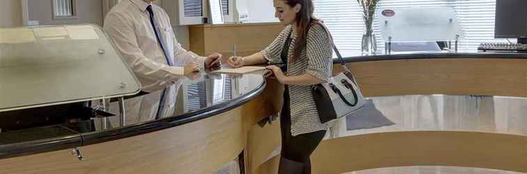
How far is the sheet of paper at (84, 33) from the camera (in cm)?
173.8
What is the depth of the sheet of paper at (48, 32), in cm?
168.5
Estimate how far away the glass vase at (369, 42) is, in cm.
385.7
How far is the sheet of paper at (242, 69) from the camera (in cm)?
265.6
